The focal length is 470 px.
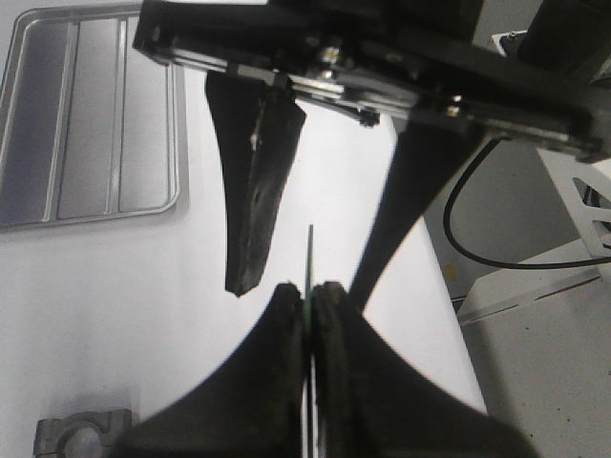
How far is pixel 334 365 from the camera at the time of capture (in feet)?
0.267

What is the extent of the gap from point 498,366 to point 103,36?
631 millimetres

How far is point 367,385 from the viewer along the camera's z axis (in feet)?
0.229

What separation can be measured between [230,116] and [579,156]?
104 millimetres

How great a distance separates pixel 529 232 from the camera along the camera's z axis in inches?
44.79

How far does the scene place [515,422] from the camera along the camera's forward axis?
2.013 ft

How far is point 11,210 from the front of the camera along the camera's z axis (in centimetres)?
34.9

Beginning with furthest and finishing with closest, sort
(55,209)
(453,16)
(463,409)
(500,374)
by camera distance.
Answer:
(500,374)
(55,209)
(453,16)
(463,409)

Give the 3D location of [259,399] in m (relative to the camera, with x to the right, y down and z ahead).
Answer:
(-0.007, 0.026, 0.065)

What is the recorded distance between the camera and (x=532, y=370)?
0.621 meters

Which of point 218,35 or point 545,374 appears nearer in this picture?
point 218,35

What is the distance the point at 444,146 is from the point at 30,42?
43.8 cm

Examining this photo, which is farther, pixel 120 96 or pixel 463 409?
pixel 120 96

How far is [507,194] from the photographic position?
3.899ft

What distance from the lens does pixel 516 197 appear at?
118.4 cm

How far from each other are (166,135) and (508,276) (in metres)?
0.603

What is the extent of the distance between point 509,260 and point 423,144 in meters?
1.079

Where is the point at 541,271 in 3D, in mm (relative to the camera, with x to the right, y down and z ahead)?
(346, 93, 693)

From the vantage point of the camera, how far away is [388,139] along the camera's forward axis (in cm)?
39.2

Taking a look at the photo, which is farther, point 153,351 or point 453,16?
point 153,351

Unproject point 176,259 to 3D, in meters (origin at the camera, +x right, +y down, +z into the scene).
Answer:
(-0.093, 0.037, 0.336)

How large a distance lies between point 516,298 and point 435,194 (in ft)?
2.045

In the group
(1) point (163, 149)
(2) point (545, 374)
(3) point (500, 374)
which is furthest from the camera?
(3) point (500, 374)
